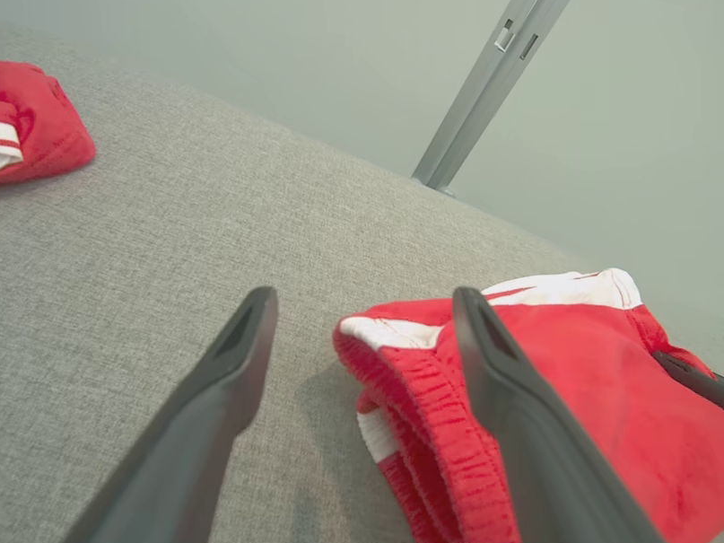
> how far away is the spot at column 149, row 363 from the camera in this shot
16.4 cm
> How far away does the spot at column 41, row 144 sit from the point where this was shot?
19.4 cm
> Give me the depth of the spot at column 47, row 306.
16.3 cm
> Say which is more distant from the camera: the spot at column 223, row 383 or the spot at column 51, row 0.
The spot at column 51, row 0
